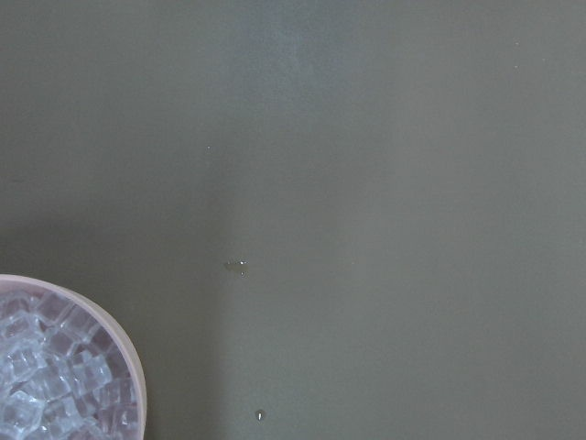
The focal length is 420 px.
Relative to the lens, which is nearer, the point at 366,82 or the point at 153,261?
the point at 153,261

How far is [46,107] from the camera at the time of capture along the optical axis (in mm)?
396

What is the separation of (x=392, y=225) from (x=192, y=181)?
0.19 metres

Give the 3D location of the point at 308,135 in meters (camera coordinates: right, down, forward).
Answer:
(0.014, -0.081, 0.410)

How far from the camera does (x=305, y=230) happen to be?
401 mm

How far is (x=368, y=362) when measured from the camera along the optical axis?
0.39 m

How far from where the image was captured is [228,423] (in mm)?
380

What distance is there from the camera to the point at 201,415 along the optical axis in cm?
37.9

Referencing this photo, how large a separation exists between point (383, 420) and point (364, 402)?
2.3 cm

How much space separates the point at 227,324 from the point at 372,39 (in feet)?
1.02

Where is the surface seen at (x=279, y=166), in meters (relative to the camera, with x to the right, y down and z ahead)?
(-0.014, -0.050, 0.405)

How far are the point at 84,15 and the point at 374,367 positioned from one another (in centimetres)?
43.4

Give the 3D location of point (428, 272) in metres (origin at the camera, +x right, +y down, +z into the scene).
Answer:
(0.129, 0.052, 0.405)

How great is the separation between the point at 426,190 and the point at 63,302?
33.0 cm

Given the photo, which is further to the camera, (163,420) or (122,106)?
(122,106)

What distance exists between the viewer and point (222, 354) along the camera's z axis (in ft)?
1.26

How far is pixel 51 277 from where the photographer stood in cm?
38.2

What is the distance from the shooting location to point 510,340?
0.41 meters

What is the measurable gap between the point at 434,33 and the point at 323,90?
0.13 m

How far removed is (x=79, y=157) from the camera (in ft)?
1.29
